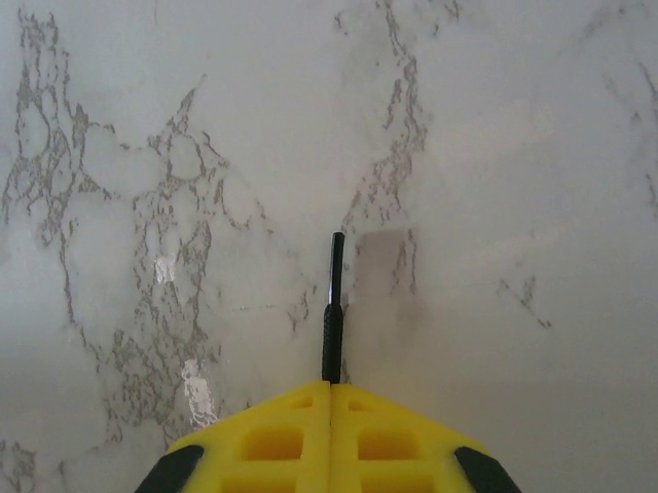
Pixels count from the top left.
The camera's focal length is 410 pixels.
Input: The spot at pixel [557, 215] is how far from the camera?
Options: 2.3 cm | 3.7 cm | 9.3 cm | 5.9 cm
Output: 9.3 cm
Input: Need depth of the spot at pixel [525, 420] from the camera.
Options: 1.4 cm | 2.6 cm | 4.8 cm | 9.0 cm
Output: 9.0 cm
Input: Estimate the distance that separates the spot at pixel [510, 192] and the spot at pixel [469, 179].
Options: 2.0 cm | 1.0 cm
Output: 1.0 cm
